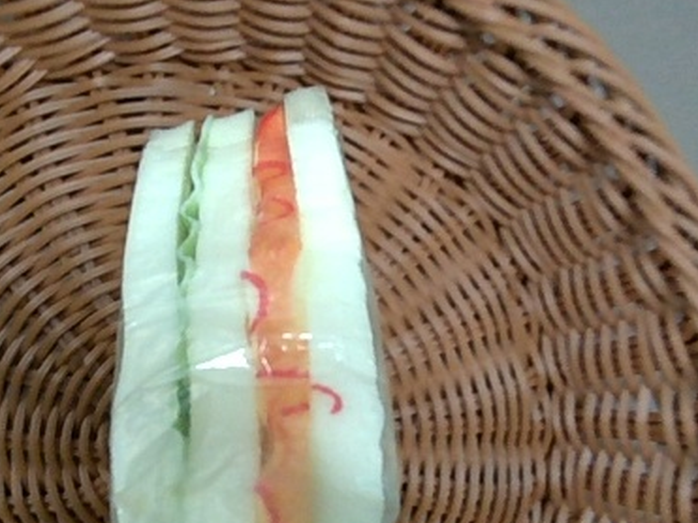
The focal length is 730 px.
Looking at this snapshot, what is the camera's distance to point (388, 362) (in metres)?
0.21

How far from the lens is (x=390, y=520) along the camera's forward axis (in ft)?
0.41

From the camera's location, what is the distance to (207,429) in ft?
0.40

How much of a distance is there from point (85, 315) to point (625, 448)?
0.16 meters

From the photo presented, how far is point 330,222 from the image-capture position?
147 mm

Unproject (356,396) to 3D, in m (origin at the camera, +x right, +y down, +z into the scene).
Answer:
(0.001, 0.024, 0.129)

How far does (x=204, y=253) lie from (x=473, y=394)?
4.13 inches

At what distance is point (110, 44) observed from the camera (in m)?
0.19

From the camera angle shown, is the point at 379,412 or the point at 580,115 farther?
the point at 580,115

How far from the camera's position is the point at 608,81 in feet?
0.58

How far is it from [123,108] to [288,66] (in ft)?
0.15

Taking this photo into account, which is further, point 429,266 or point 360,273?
point 429,266

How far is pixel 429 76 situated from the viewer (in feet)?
0.63

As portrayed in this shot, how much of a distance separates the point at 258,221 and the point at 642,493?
133mm

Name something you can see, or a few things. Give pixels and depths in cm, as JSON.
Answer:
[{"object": "sandwich", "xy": [253, 429], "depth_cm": 12.3}]

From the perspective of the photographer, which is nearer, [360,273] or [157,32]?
[360,273]

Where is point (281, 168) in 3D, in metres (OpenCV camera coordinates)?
(-0.015, -0.020, 0.155)

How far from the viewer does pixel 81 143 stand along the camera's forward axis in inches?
7.86
